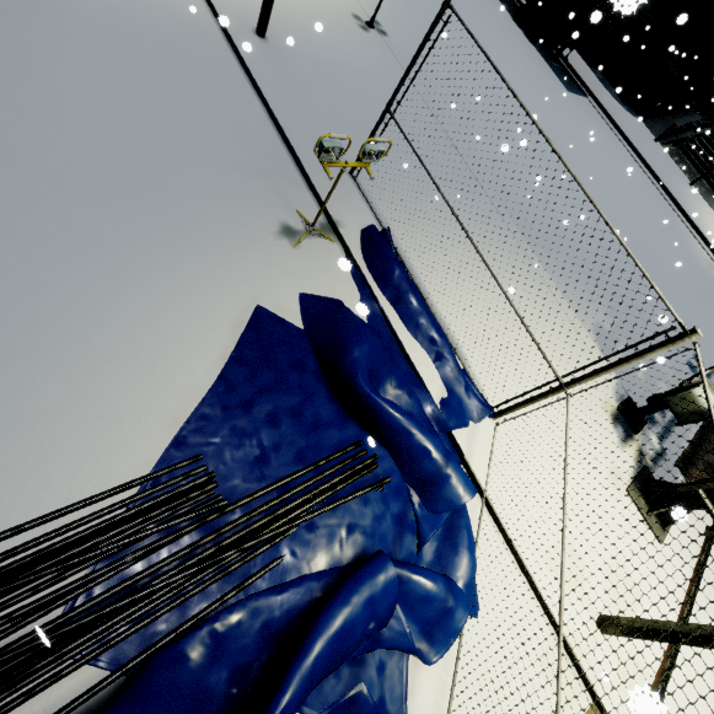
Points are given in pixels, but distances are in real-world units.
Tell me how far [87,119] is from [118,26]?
8.00 feet

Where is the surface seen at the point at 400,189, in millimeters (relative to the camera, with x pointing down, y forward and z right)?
(-3461, 8056, 899)

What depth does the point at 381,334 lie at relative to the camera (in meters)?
6.32

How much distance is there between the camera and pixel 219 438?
453 centimetres

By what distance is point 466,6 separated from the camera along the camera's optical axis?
16.8 m

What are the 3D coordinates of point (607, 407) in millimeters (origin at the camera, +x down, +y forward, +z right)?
(1070, 8195, 5332)

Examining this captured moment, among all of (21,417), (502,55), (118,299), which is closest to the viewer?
(21,417)

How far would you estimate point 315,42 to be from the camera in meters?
9.02

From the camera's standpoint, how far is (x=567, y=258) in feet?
35.8

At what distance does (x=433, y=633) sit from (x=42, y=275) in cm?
599

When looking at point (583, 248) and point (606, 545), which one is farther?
point (583, 248)

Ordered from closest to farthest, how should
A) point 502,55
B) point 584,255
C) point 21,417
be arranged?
point 21,417
point 584,255
point 502,55

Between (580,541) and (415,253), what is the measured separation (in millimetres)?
5617

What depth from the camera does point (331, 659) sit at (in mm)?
3720

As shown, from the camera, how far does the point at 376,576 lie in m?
4.21

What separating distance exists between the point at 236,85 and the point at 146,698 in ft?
28.8

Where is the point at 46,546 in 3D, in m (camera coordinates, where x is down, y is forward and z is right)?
(1.60, 3.46, -2.63)

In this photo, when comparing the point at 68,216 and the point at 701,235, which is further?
the point at 701,235

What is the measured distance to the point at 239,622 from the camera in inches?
149

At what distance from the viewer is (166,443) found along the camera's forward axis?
4.29m

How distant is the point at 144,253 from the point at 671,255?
741 inches

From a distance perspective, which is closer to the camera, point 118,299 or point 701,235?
point 118,299

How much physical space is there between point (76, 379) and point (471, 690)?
18.5 feet
